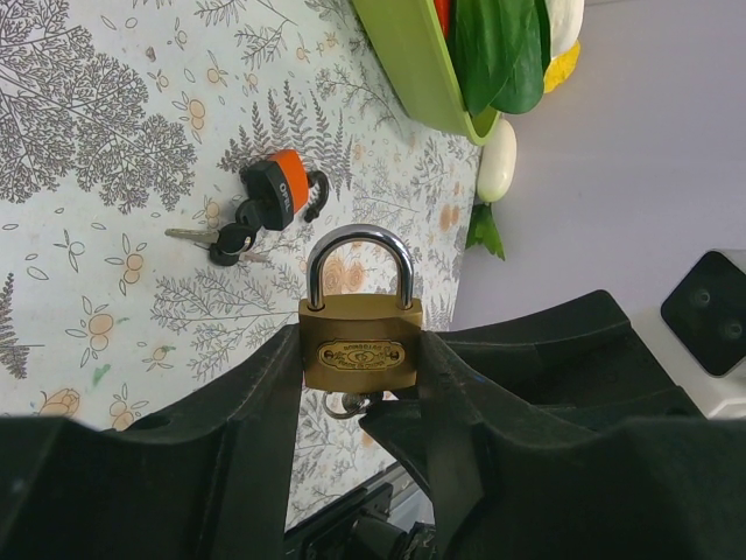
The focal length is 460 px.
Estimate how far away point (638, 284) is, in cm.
66.0
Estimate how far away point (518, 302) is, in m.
0.737
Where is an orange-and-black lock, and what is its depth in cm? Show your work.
Location: (278, 183)
Edge pixels: (264, 160), (290, 222)
Apparent size = √((290 − 264)² + (222 − 160)²) = 67 px
Real size ≈ 4.5 cm
Distance from the camera = focal length × real size / apparent size = 460 × 4.5 / 67 = 30.9 cm
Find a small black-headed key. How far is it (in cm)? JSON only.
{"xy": [231, 239], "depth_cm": 28.3}
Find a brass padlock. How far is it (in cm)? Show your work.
Location: (358, 337)
Edge pixels: (360, 225), (360, 392)
Apparent size = 392 − 225 = 167 px
Real size ≈ 5.2 cm
Distance from the camera = focal length × real size / apparent size = 460 × 5.2 / 167 = 14.3 cm
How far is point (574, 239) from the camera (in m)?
0.704
